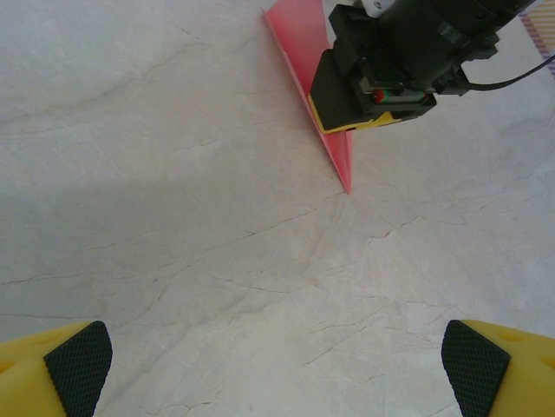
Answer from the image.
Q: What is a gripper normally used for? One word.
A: Grasping
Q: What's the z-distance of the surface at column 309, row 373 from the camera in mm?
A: 235 millimetres
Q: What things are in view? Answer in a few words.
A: Pink sheet, black-and-yellow grippers, cable, marbled surface
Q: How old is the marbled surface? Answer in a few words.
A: Can't tell from the photo
